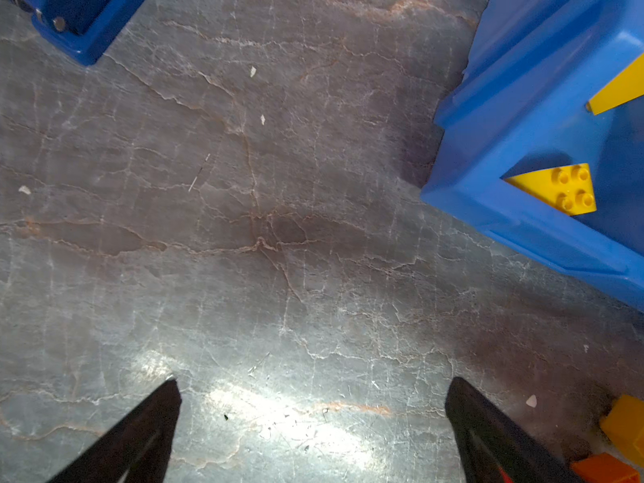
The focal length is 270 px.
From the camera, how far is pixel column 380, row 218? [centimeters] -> It's roughly 18.5 centimeters from the lens.
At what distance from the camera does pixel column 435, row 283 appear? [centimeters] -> About 19.2 centimeters from the camera.
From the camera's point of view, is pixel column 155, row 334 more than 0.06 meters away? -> Yes.
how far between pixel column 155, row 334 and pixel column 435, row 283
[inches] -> They're about 7.1 inches apart.
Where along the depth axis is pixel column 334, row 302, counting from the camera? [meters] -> Around 0.177 meters.
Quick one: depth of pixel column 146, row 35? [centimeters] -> I'd say 15.9 centimeters.
